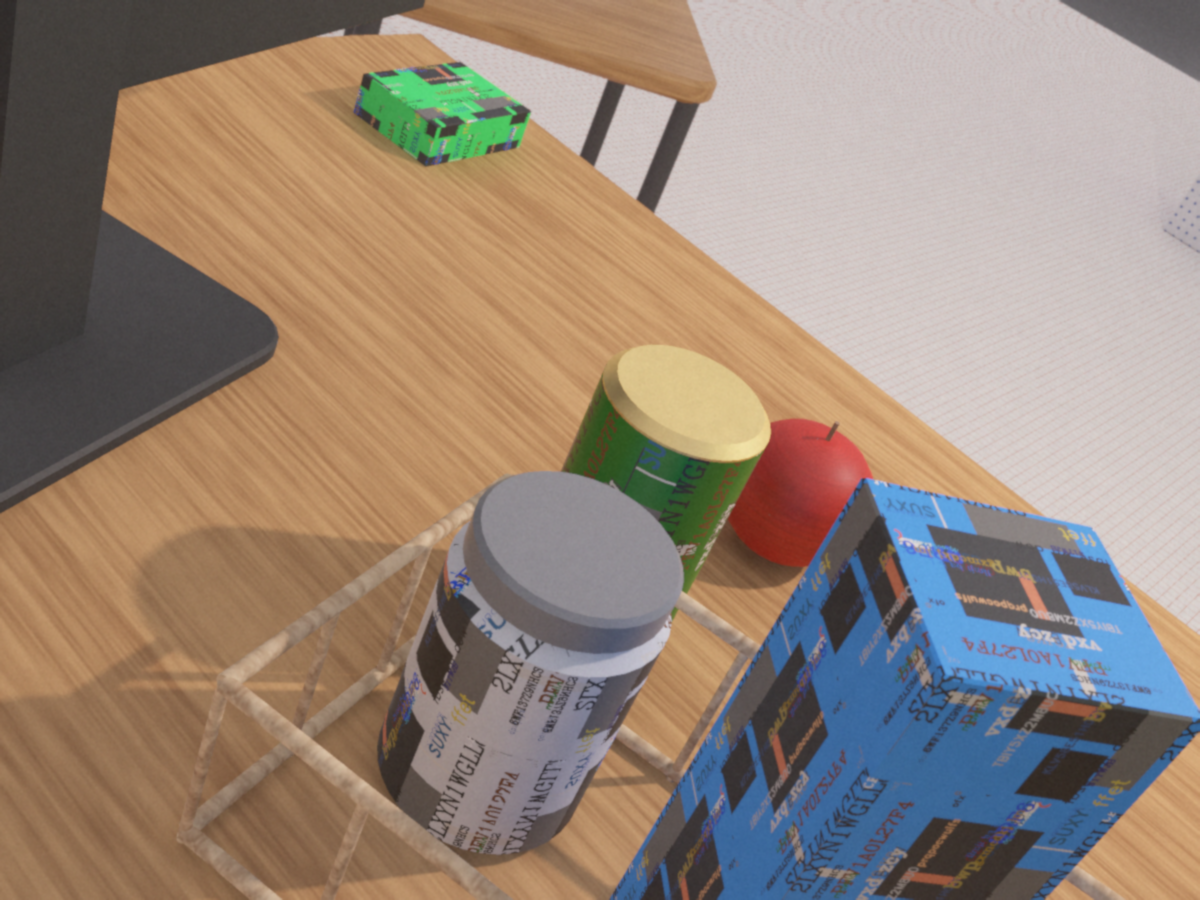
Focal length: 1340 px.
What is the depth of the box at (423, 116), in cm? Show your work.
Real size ≈ 10.2 cm
Opposite edges: (368, 123), (521, 104)
Size in pixels = √((521 - 368)² + (123 - 104)²) = 154 px
Depth = focal length · real size / size in pixels = 1340 · 10.2 / 154 = 88.8 cm
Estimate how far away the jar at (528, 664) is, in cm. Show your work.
Real size ≈ 7.1 cm
Opposite edges: (425, 613), (626, 714)
Size in pixels = √((626 - 425)² + (714 - 613)²) = 225 px
Depth = focal length · real size / size in pixels = 1340 · 7.1 / 225 = 42.3 cm
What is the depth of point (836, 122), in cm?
304.4
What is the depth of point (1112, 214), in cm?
321.3
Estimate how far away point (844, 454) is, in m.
0.610
